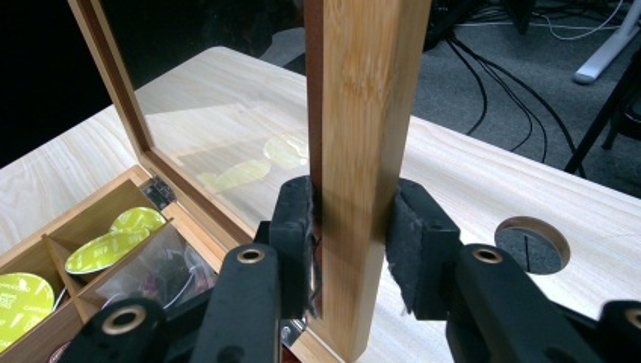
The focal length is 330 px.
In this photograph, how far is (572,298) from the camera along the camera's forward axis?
220mm

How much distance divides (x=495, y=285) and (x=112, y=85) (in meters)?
0.256

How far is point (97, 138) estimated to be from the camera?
443mm

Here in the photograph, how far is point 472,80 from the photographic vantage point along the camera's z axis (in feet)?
4.637

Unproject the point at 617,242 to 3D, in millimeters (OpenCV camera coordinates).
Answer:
(219, 45, 239)

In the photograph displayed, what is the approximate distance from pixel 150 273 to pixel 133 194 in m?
0.093

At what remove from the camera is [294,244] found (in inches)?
2.91

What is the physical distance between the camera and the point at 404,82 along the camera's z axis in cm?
7.2

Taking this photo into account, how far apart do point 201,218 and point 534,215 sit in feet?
0.839

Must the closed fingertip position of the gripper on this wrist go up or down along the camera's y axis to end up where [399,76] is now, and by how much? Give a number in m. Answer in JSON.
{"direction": "up", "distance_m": 0.029}

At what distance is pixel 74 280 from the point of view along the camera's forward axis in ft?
0.687

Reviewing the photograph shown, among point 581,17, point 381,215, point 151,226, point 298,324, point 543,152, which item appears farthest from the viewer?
point 581,17

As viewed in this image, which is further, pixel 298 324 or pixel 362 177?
pixel 298 324

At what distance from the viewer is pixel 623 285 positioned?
0.723 feet

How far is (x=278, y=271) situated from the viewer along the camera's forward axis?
0.222 feet

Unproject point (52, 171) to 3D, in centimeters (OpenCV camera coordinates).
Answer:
(-33.7, -1.2, 41.1)

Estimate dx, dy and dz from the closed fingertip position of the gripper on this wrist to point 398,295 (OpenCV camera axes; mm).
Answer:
(49, 78, 129)

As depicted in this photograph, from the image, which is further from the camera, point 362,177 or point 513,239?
point 513,239

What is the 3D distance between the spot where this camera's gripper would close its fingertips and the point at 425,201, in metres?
0.032

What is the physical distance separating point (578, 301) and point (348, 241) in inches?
8.48

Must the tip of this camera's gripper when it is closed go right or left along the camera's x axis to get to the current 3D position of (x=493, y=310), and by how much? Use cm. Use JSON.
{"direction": "right", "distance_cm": 2.1}

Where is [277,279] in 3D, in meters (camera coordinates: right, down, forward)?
(-0.008, 0.019, 0.064)

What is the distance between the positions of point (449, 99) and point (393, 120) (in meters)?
1.426

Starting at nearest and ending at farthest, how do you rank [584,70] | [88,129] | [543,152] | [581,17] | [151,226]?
[151,226], [88,129], [543,152], [584,70], [581,17]

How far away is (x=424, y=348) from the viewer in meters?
0.215

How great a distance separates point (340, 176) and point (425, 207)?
0.023m
